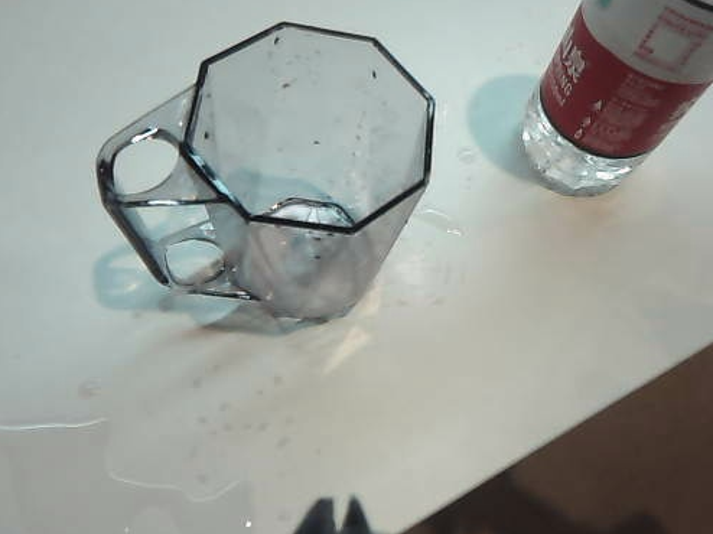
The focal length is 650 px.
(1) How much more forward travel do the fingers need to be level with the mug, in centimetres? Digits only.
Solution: 21.6
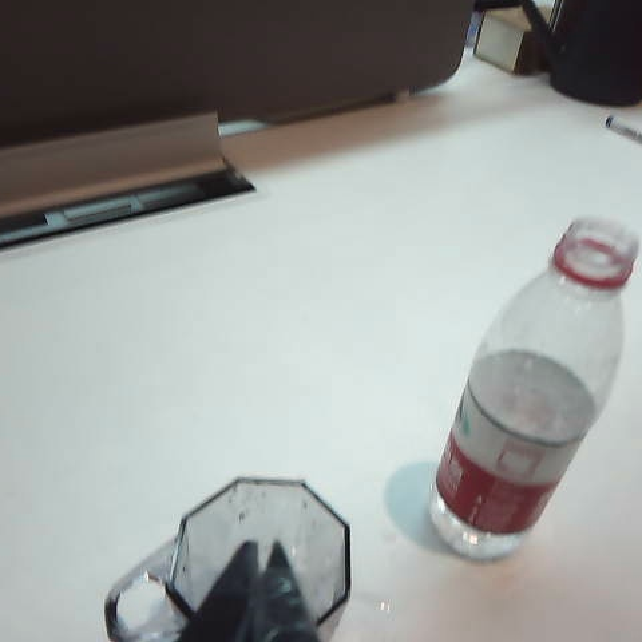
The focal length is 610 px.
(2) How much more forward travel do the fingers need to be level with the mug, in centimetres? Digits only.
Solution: 14.4
